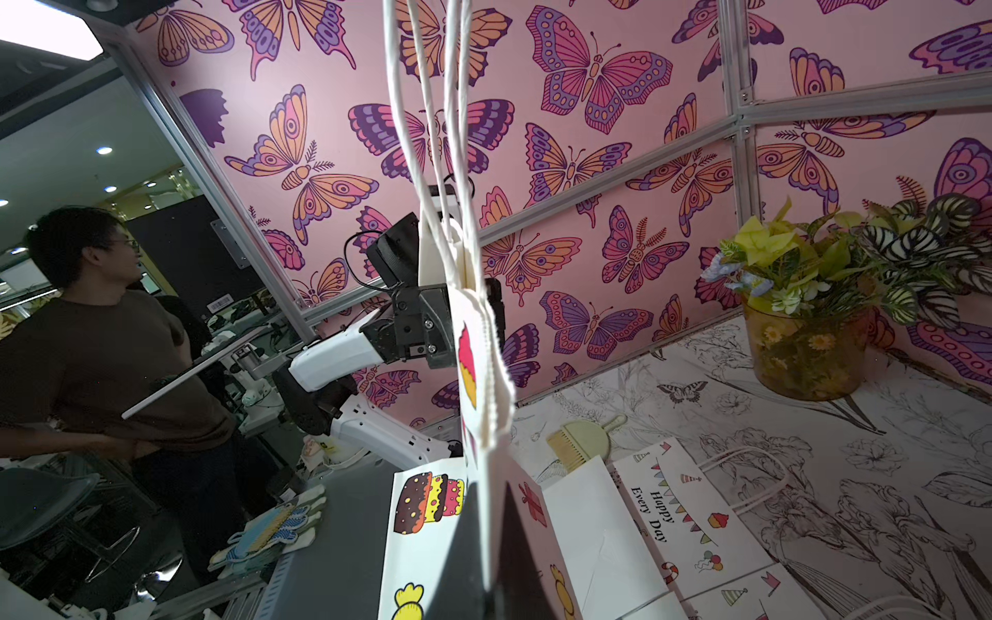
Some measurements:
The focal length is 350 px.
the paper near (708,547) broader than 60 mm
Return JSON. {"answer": true}
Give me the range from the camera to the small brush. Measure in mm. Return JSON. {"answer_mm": 701}
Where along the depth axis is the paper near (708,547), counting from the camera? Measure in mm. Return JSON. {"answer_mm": 470}
